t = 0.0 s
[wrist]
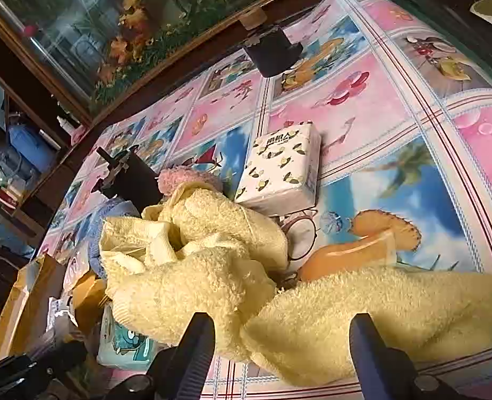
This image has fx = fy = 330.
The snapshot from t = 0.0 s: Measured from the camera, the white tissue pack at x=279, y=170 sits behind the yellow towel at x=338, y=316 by 96 millimetres.
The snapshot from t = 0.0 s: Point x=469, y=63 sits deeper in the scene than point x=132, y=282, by 27 millimetres.
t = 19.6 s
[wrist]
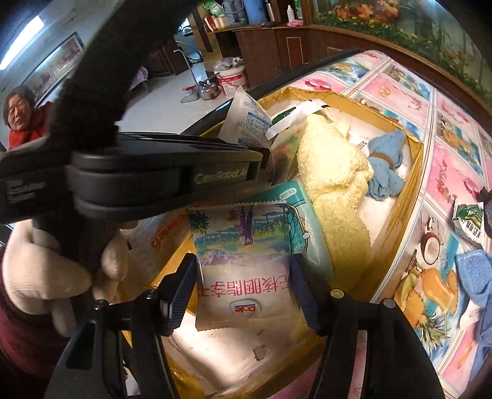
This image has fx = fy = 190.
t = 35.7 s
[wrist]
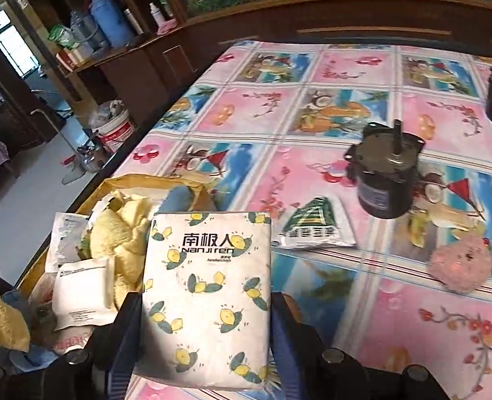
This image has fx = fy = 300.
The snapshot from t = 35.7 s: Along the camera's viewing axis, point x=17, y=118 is 2865 millimetres out.
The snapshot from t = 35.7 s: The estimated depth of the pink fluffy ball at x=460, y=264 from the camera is 178 millimetres.
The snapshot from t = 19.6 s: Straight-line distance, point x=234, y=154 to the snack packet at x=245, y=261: 71 millimetres.
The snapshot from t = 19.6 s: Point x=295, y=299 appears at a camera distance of 108 millimetres.
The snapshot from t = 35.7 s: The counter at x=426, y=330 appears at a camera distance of 180 millimetres.
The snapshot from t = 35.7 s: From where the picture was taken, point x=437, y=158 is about 281 millimetres away.
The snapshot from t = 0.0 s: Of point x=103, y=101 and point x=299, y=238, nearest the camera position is point x=299, y=238.
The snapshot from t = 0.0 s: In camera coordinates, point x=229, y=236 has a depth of 202 millimetres.
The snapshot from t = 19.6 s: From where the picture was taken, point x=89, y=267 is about 76 millimetres away.
